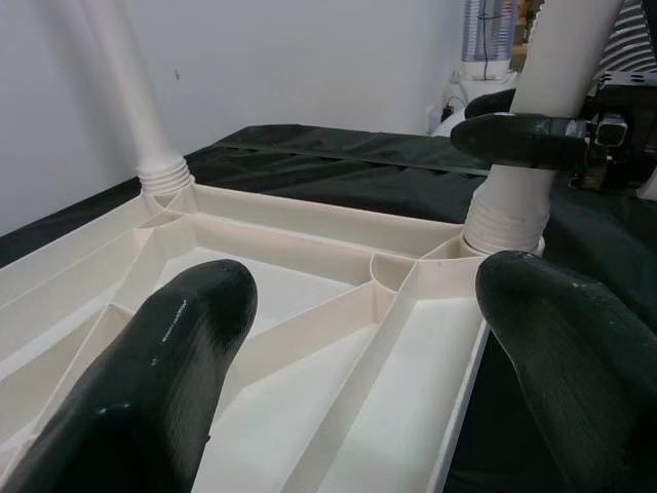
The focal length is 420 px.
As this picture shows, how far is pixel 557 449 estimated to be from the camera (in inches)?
2.85

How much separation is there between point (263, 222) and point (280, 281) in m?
0.064

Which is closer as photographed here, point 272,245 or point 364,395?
point 364,395

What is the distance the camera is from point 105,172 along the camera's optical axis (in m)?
0.490

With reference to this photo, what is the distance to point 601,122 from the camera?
0.189m

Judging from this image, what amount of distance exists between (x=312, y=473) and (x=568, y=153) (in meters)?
0.188

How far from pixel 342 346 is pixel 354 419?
5.6cm

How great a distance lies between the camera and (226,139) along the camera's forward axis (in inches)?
25.74

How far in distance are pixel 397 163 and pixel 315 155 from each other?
0.116 metres

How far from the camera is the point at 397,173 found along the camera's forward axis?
0.486m

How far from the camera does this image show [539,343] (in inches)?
3.00

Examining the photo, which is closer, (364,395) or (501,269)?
(501,269)

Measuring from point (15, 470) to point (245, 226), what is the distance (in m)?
0.278

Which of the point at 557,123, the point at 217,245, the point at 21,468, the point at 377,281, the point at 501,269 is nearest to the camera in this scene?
the point at 21,468

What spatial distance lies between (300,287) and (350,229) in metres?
0.056

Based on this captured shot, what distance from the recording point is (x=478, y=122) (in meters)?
0.215

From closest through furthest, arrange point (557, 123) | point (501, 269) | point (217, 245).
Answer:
point (501, 269)
point (557, 123)
point (217, 245)

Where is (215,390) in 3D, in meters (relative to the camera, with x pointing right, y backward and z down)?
(-0.023, -0.078, 0.028)

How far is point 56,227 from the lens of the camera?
427 millimetres

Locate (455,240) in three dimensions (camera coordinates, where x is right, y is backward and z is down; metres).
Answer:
(0.079, -0.267, -0.003)

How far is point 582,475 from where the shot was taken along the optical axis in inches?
2.61

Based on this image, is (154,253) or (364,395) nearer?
(364,395)

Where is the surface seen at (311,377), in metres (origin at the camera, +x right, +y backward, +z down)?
(-0.013, -0.235, 0.076)
